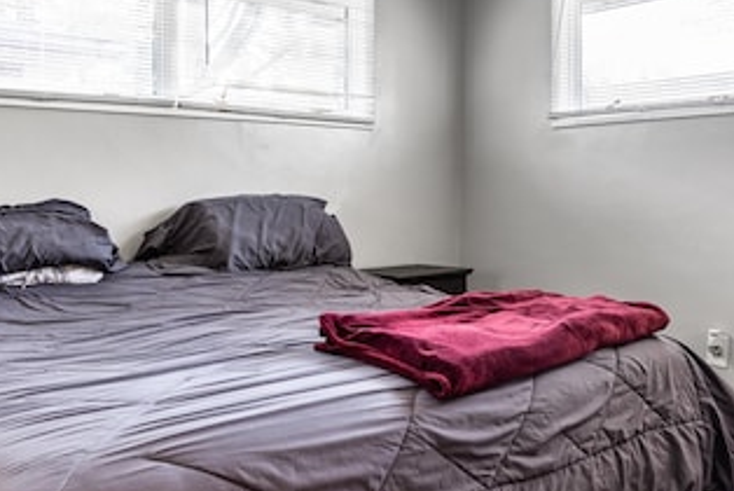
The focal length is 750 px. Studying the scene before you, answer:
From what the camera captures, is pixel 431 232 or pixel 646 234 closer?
pixel 646 234

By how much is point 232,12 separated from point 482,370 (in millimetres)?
2562

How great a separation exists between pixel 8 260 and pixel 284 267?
1.09m

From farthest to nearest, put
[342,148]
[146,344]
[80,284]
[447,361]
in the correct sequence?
1. [342,148]
2. [80,284]
3. [146,344]
4. [447,361]

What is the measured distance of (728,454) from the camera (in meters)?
2.08

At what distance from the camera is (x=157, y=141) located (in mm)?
3371

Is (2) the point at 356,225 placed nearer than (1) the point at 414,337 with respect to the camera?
No

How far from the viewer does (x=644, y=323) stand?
2060 mm

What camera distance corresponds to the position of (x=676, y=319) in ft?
11.3

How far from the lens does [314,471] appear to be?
4.21 feet

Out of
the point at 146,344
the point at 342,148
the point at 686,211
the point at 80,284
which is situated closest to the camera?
the point at 146,344

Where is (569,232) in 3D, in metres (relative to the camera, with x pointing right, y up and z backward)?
(1.06, 0.07, -3.87)

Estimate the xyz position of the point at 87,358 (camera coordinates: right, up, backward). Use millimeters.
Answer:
(-656, -264, -1823)

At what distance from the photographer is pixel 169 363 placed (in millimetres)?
1758

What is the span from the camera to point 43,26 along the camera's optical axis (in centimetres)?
308

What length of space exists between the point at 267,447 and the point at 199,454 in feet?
0.37

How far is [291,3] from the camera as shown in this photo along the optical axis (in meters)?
3.77

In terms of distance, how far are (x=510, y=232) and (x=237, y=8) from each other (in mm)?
1885

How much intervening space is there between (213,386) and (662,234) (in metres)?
2.58

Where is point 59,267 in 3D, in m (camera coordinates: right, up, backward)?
(-1.10, -0.07, -2.77)

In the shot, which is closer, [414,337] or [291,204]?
[414,337]

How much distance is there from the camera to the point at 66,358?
1818mm

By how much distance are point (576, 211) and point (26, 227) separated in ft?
8.34
